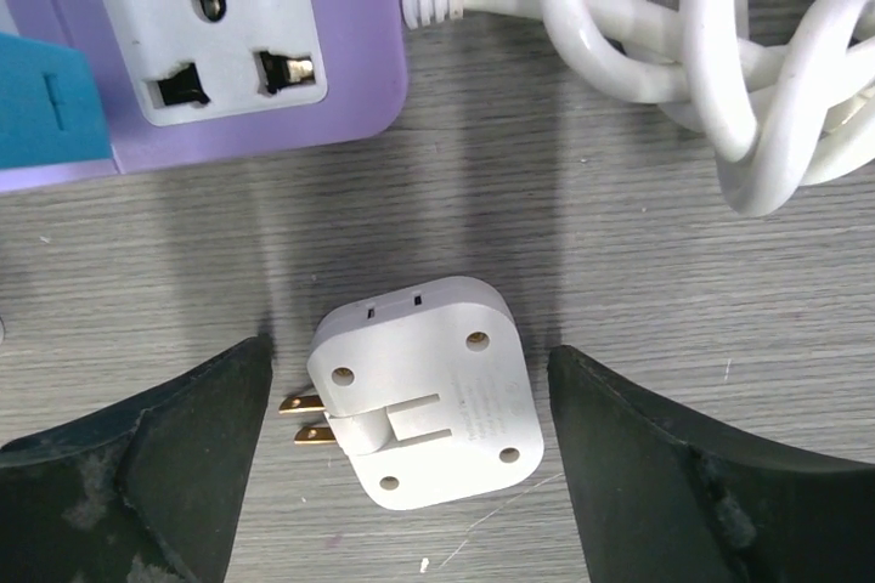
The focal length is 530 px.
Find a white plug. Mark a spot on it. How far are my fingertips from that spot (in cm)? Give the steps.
Where the fingertips would meet: at (407, 352), depth ≈ 14.9 cm
White plug: at (417, 364), depth ≈ 13.6 cm
Ahead = object depth - fingertip depth = 13.6 - 14.9 = -1.3 cm
Right of the fingertips ≈ 0.3 cm
Down from the fingertips ≈ 0.2 cm
Straight-line distance = √(ahead² + right² + down²) = √((-1.3)² + 0.3² + 0.2²) = 1.3 cm
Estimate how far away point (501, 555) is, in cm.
19.3
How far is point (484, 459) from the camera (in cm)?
14.9
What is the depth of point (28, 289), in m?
0.142
